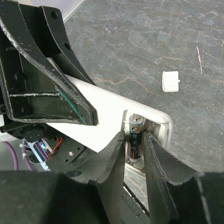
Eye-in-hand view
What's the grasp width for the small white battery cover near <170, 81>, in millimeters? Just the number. 40
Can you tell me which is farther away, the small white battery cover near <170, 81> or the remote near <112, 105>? small white battery cover
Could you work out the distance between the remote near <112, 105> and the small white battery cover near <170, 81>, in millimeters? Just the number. 333
